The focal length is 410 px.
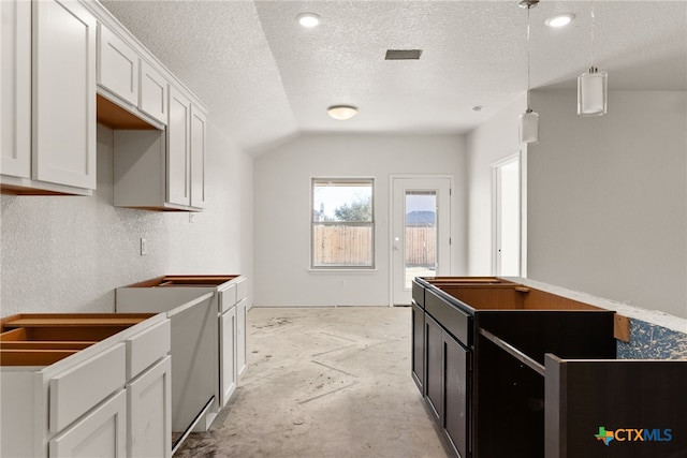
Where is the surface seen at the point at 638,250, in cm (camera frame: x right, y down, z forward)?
(302, 22, 421)

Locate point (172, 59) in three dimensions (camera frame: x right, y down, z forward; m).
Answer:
(-1.18, -1.17, 2.83)

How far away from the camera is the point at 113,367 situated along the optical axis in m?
1.37

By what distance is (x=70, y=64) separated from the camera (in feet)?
4.82

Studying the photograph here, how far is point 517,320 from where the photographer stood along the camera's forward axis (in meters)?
1.84

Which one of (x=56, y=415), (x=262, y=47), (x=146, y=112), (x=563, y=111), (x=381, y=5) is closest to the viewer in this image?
(x=56, y=415)

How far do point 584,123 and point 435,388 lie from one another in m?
3.24

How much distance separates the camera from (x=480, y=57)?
3.33 meters

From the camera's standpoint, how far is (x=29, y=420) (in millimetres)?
1065

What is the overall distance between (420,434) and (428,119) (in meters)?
3.97

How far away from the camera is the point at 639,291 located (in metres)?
4.23

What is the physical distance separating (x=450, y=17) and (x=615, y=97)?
8.57ft

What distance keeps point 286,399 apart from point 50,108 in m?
2.39

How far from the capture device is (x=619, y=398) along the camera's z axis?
3.63ft

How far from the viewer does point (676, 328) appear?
1.46 meters

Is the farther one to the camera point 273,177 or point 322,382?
point 273,177

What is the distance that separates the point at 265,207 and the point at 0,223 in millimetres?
4829

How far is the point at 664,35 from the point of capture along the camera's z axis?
301cm

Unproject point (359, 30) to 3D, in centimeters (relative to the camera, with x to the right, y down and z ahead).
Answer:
(11, -138, 286)

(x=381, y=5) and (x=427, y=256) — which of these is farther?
(x=427, y=256)

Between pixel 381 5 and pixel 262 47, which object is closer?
pixel 381 5

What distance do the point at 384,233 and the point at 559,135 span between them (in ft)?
9.45

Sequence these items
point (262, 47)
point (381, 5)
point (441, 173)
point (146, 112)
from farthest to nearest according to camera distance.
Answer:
1. point (441, 173)
2. point (262, 47)
3. point (381, 5)
4. point (146, 112)
